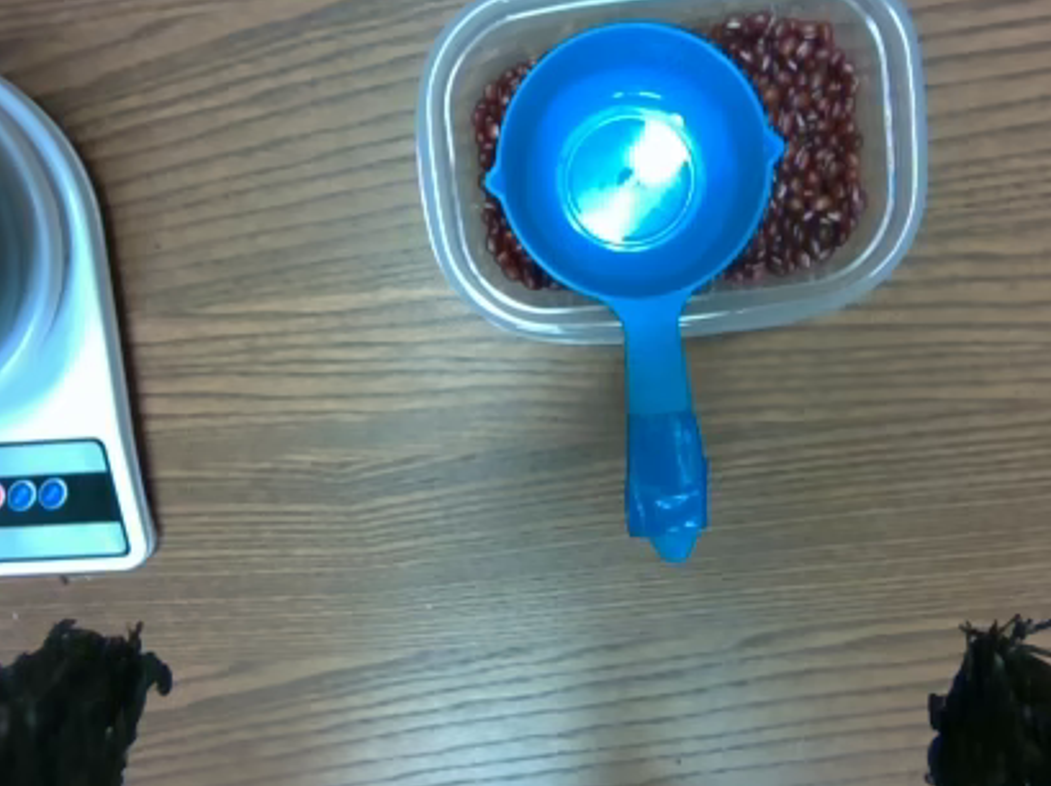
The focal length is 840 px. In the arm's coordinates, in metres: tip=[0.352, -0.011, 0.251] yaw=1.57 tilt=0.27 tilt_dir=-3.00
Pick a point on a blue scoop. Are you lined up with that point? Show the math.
Blue scoop: at (628, 178)
Going straight down, the gripper lands at: (579, 364)
Gap right in the picture: about 0.018 m
Gap up in the picture: about 0.074 m
Picture right, in the arm's axes = (cos(yaw), sin(yaw)) = (cos(1.57), sin(1.57)) = (0.001, 1.000)
Picture up, in the arm's axes = (-sin(yaw), cos(yaw)) = (-1.000, 0.001)
Move = gap right * picture right + gap up * picture up = 0.018 * (0.001, 1.000) + 0.074 * (-1.000, 0.001) = (-0.074, 0.018) m
New position = tip + move = (0.352, -0.011) + (-0.074, 0.018) = (0.278, 0.007) m
Distance to move = sqrt((-0.074)^2 + 0.018^2) = 0.076 m
Lined up (within 0.02 m)? 0.076 >= 0.02, so no
